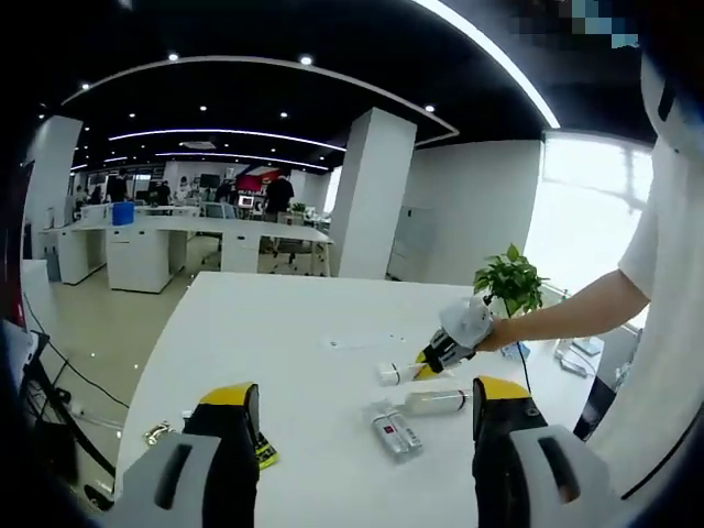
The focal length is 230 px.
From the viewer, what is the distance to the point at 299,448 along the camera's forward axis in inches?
11.33

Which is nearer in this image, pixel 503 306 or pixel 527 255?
pixel 503 306

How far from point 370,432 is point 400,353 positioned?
0.301 meters

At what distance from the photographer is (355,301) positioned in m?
0.942

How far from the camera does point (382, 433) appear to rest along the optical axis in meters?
0.326

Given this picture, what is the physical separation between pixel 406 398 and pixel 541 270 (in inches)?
91.13

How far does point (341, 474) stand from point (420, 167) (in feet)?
13.469

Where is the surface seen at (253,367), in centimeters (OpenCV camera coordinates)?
(-23.9, 19.4, 44.4)

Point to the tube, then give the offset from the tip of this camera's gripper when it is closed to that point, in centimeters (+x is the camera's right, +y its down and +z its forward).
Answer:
(398, 372), offset (6.9, 11.9, 27.4)

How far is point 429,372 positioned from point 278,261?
3.458 m

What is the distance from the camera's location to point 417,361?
42.0cm

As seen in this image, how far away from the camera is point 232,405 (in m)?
0.076

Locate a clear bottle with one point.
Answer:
[440,400]

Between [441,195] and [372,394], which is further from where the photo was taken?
[441,195]

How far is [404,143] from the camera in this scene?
2.652 m

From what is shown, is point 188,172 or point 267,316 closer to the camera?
point 267,316

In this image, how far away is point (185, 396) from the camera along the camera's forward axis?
11.72 inches

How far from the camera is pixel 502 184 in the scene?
228.0 cm

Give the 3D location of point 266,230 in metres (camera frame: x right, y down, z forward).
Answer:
(-1.071, -0.549, 2.406)
